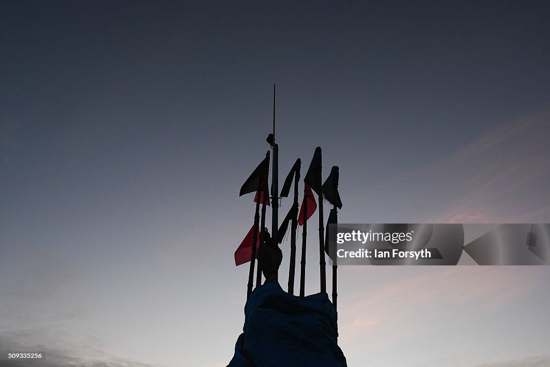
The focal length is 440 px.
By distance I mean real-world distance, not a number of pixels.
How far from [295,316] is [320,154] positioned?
5796 millimetres

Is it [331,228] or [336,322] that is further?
[331,228]

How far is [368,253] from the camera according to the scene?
14188 millimetres

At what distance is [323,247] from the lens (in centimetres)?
1110

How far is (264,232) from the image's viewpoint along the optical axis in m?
13.1

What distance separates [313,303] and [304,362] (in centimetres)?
123

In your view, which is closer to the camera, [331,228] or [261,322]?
[261,322]

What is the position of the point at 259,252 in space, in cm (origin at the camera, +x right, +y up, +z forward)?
(-43, -186, 1194)

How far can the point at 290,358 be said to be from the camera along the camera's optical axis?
7949mm

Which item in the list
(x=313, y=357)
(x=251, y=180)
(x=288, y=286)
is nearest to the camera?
(x=313, y=357)

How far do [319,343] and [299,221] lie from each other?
666 centimetres

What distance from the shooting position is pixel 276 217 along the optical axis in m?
13.2

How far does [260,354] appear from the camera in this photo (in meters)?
8.12

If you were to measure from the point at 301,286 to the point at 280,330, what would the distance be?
3.05 m

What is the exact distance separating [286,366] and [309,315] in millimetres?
1124

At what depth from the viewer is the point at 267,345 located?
8.18 m

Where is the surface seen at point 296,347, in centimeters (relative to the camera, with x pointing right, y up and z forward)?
(40, -303, 816)

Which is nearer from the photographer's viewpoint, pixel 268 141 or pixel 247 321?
pixel 247 321

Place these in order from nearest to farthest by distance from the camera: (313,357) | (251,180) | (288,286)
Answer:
(313,357)
(288,286)
(251,180)

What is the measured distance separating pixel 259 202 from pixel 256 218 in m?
0.75

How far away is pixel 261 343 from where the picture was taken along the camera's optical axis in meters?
8.24

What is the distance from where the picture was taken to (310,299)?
8906 millimetres

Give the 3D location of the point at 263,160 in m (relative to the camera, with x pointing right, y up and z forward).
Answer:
(-0.36, 0.74, 14.47)
